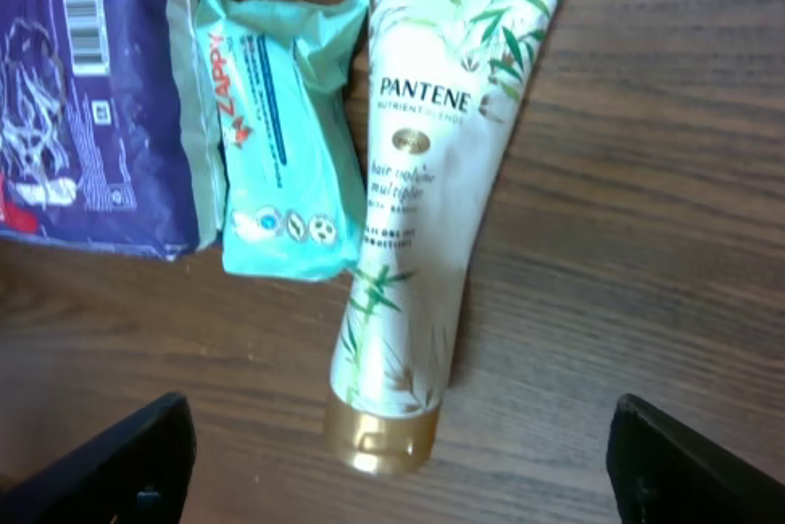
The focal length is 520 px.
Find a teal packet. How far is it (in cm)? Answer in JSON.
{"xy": [276, 42], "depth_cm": 19.4}
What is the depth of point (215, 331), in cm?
29.3
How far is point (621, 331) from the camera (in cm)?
21.1
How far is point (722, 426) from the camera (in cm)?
20.6
